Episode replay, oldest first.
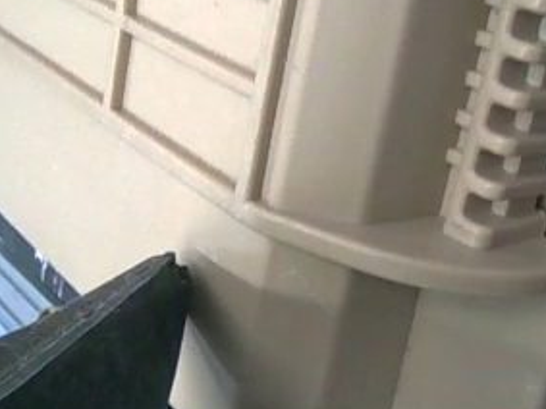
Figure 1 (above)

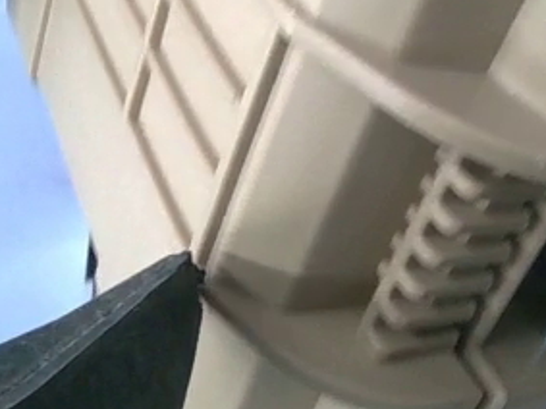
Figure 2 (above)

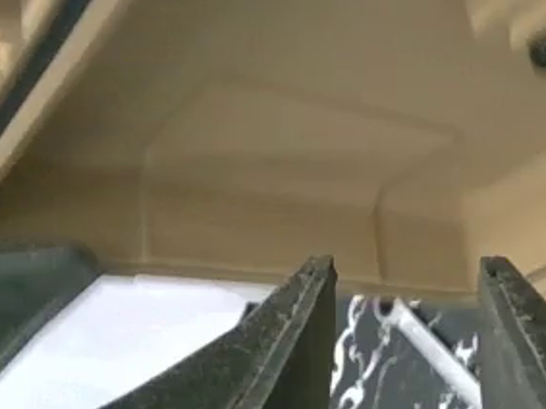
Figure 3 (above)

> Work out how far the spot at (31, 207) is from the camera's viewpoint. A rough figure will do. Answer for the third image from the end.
22 cm
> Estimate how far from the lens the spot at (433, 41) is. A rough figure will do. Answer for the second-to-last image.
12 cm
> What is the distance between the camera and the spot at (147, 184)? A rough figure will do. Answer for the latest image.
25 cm
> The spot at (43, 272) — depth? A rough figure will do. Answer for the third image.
24 cm
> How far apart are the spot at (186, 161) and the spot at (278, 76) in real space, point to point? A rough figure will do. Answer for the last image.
4 cm
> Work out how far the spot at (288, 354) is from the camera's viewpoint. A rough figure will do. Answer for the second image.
15 cm
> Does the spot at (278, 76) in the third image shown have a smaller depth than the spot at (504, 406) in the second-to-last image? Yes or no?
No
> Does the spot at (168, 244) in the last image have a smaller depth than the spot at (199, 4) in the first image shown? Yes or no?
No
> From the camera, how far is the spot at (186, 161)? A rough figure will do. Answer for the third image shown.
25 cm
